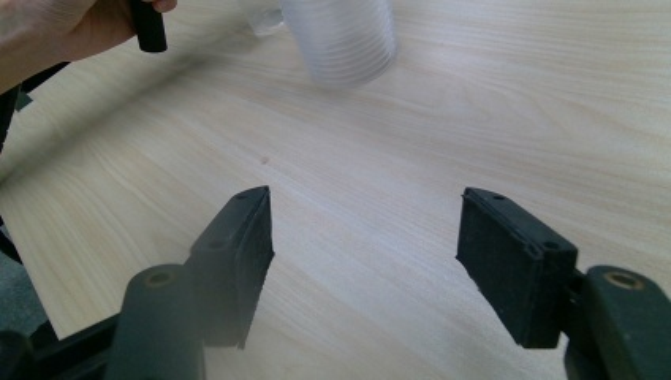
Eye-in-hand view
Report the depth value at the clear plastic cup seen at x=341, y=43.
217mm.

